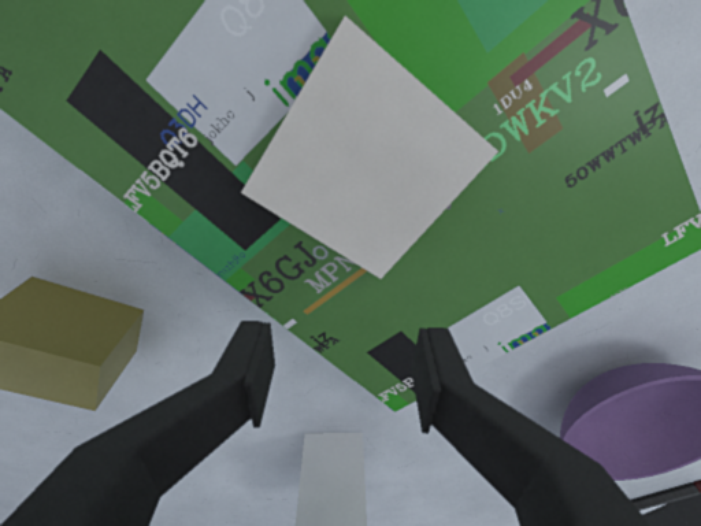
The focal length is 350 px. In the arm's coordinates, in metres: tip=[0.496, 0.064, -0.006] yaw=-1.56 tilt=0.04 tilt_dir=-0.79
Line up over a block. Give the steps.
Block: pixel (65, 343)
Going straight down, the gripper lands at: (344, 257)
Error right in the picture ≈ -0.111 m
Error up in the picture ≈ -0.034 m
Picture right, in the arm's axes = (cos(yaw), sin(yaw)) = (cos(-1.56), sin(-1.56)) = (0.011, -1.000)
Picture up, in the arm's axes = (-sin(yaw), cos(yaw)) = (1.000, 0.011)
Move = error right × picture right + error up × picture up = -0.111 × (0.011, -1.000) + (-0.034) × (1.000, 0.011) = (-0.035, 0.111) m
Goal = tip + move = (0.496, 0.064) + (-0.035, 0.111) = (0.461, 0.175) m
Length of the move = √((-0.035)² + 0.111²) = 0.116 m
Already lined up (within 0.02 m)? 0.116 ≥ 0.02, so no
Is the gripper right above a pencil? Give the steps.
Pencil: pixel (667, 495)
Going straight down, the gripper lands at: (344, 257)
Error right in the picture ≈ 0.249 m
Error up in the picture ≈ -0.205 m
Picture right, in the arm's axes = (cos(yaw), sin(yaw)) = (cos(-1.56), sin(-1.56)) = (0.011, -1.000)
Picture up, in the arm's axes = (-sin(yaw), cos(yaw)) = (1.000, 0.011)
Move = error right × picture right + error up × picture up = 0.249 × (0.011, -1.000) + (-0.205) × (1.000, 0.011) = (-0.202, -0.251) m
Goal = tip + move = (0.496, 0.064) + (-0.202, -0.251) = (0.294, -0.187) m
Length of the move = √((-0.202)² + (-0.251)²) = 0.322 m
Lined up (within 0.02 m)? 0.322 ≥ 0.02, so no
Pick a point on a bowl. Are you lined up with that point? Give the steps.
Bowl: pixel (638, 419)
Going straight down, the gripper lands at: (344, 257)
Error right in the picture ≈ 0.182 m
Error up in the picture ≈ -0.114 m
Picture right, in the arm's axes = (cos(yaw), sin(yaw)) = (cos(-1.56), sin(-1.56)) = (0.011, -1.000)
Picture up, in the arm's axes = (-sin(yaw), cos(yaw)) = (1.000, 0.011)
Move = error right × picture right + error up × picture up = 0.182 × (0.011, -1.000) + (-0.114) × (1.000, 0.011) = (-0.112, -0.183) m
Goal = tip + move = (0.496, 0.064) + (-0.112, -0.183) = (0.384, -0.119) m
Length of the move = √((-0.112)² + (-0.183)²) = 0.215 m
Lined up (within 0.02 m)? 0.215 ≥ 0.02, so no
